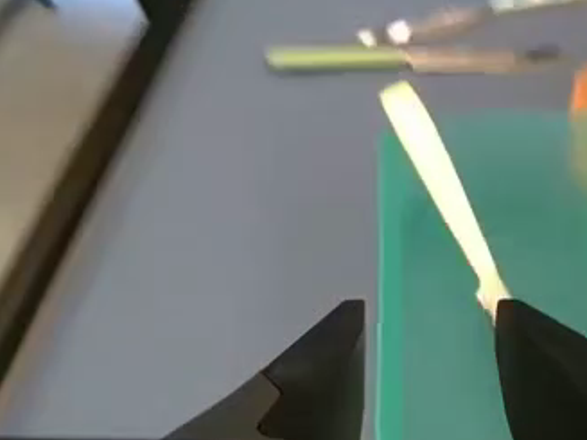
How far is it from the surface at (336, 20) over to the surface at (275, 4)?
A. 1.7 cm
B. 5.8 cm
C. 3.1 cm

B.

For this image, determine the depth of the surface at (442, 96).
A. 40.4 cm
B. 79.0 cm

A.

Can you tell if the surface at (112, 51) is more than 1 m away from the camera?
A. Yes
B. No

B.

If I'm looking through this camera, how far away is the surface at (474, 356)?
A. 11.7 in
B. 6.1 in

A.

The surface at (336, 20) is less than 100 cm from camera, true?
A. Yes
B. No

A.

